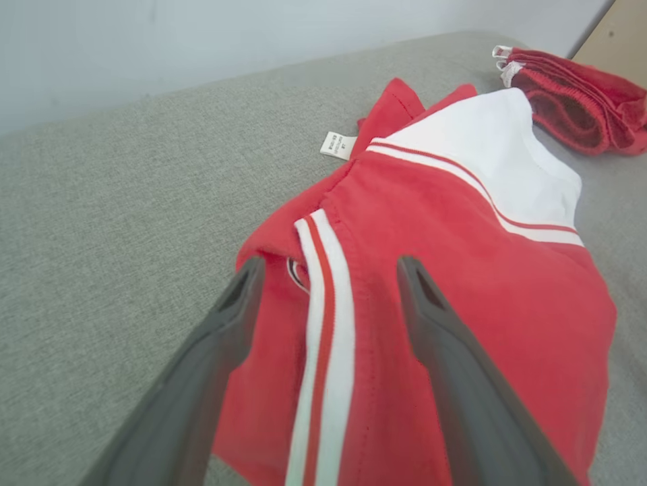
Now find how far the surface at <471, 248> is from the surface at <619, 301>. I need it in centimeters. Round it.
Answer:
16 cm
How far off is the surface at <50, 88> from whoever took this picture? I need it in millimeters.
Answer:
327 mm
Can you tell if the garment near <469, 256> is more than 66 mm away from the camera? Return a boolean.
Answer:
True
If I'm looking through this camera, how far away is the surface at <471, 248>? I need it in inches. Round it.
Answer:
6 in
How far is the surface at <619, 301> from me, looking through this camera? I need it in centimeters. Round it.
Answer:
22 cm
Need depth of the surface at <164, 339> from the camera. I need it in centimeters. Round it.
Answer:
15 cm
